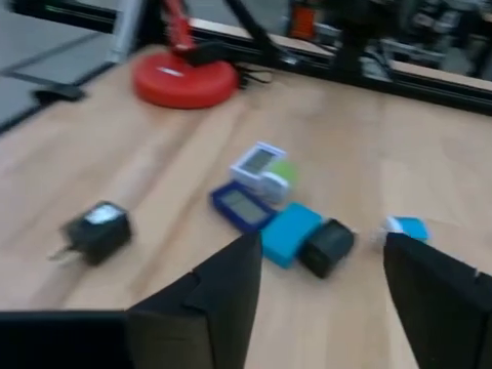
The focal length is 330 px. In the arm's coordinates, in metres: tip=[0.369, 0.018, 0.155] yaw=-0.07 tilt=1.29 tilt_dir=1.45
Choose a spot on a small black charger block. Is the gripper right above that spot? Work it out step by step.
Small black charger block: at (330, 241)
Going straight down, the gripper lands: below the picture
Gap right in the picture ≈ 0.041 m
Gap up in the picture ≈ 0.115 m
Picture right, in the arm's axes = (cos(yaw), sin(yaw)) = (cos(-0.07), sin(-0.07)) = (0.998, -0.070)
Picture up, in the arm's axes = (-sin(yaw), cos(yaw)) = (0.070, 0.998)
Move = gap right · picture right + gap up · picture up = 0.041 · (0.998, -0.070) + 0.115 · (0.070, 0.998) = (0.049, 0.112) m
Goal = tip + move = (0.369, 0.018) + (0.049, 0.112) = (0.418, 0.130) m
Length of the move = √(0.049² + 0.112²) = 0.122 m
Lined up (within 0.02 m)? 0.122 ≥ 0.02, so no
